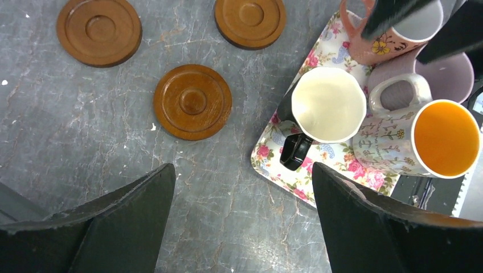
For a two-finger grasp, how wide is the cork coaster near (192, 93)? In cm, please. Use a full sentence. The physical width of the cork coaster near (192, 93) comes out to 10.7 centimeters.
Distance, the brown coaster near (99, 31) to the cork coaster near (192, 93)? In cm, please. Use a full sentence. From the brown coaster near (99, 31) to the cork coaster near (192, 93) it is 15.6 centimeters.
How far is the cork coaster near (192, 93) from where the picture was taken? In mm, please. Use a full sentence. The estimated depth of the cork coaster near (192, 93) from the camera is 352 millimeters.
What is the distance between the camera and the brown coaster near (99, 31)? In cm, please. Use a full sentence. The depth of the brown coaster near (99, 31) is 34.4 centimeters.
